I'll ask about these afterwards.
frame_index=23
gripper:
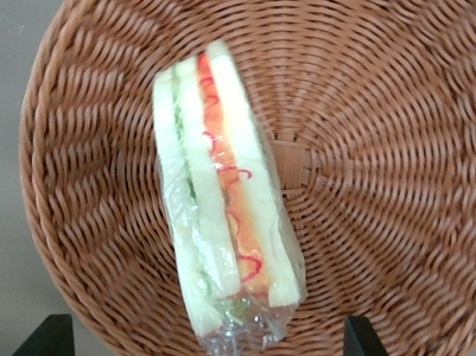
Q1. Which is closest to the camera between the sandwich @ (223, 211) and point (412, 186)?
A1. The sandwich @ (223, 211).

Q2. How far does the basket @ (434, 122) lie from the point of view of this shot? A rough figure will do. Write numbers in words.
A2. Eleven inches.

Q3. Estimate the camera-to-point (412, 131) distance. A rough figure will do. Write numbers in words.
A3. Eleven inches.

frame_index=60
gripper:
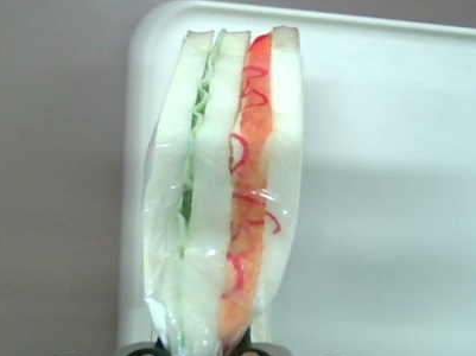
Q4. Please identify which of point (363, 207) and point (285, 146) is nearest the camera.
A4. Point (285, 146).

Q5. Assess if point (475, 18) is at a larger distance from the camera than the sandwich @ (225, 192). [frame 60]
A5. Yes.

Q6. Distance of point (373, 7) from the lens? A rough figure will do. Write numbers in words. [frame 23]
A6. Ten inches.

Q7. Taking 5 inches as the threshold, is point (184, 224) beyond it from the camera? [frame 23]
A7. Yes.

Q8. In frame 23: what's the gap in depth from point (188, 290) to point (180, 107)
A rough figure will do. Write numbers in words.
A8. Two inches.

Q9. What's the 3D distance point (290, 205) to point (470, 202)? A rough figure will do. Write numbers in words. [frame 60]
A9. Eight inches.

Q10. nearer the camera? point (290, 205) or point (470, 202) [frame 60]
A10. Point (290, 205).

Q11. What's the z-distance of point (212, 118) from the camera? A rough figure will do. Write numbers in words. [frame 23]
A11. Nine inches.

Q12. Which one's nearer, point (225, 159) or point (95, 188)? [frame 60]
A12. Point (225, 159).

